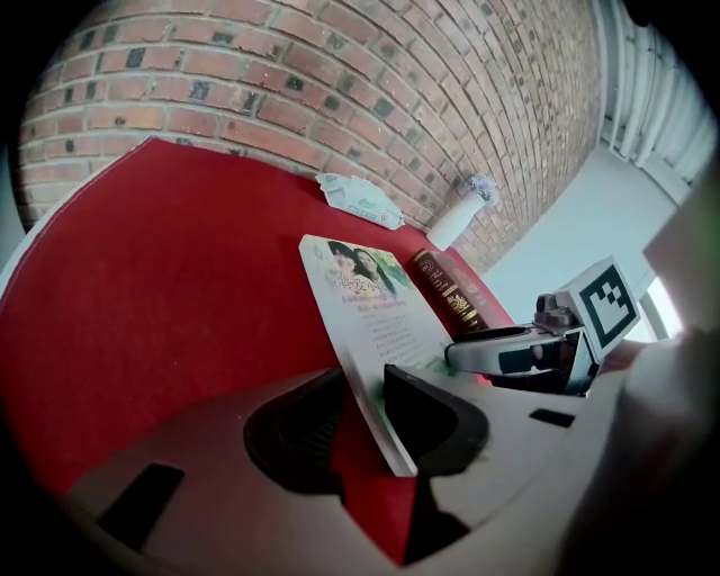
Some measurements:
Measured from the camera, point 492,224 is 825mm away.
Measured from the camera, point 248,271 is 121mm away.
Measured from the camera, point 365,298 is 142mm away.
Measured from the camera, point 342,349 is 114mm away.
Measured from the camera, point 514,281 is 1289mm away.
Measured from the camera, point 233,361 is 78mm away.
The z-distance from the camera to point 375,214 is 335mm.
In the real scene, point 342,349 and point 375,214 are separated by 294mm, point to point.
